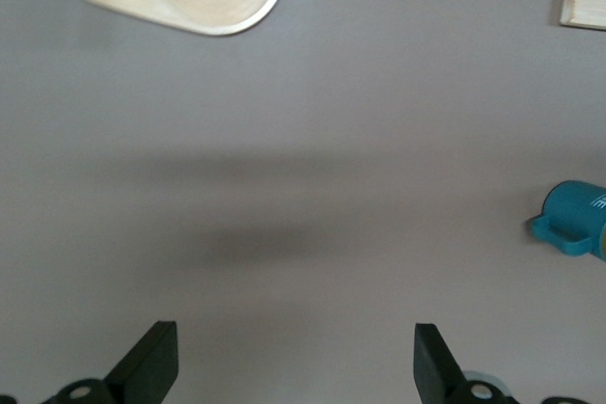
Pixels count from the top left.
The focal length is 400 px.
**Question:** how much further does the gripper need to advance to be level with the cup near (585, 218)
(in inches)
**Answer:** 11.2 inches in the pointing direction.

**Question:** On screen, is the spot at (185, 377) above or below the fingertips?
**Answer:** The spot at (185, 377) appears below the fingertips in the picture.

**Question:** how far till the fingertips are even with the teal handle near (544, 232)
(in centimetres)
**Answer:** 32.1 centimetres in the pointing direction.

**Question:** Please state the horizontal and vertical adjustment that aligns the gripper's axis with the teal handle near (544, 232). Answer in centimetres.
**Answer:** The in-plane displacement from the gripper axis to the teal handle near (544, 232) amounts to 27.9 centimetres to the right and 3.1 centimetres down.

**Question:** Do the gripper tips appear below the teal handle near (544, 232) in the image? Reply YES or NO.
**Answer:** YES.

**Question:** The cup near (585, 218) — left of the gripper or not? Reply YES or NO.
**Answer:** NO

